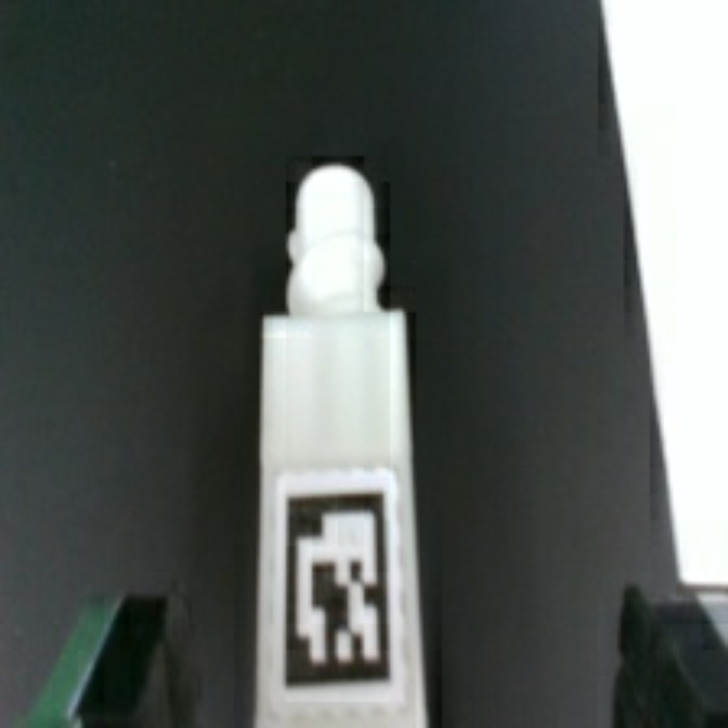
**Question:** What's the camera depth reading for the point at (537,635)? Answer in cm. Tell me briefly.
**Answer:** Looks like 12.7 cm.

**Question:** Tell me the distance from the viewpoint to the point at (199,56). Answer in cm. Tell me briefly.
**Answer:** Roughly 16.7 cm from the viewpoint.

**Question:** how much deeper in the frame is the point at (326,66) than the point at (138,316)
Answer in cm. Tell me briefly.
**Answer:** Estimated 2.2 cm.

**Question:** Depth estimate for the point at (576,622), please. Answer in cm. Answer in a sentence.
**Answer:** I'd say 12.8 cm.

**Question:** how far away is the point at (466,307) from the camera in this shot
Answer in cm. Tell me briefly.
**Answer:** Looks like 14.7 cm.

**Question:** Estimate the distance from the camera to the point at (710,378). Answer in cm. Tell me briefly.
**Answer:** Maybe 14.4 cm.

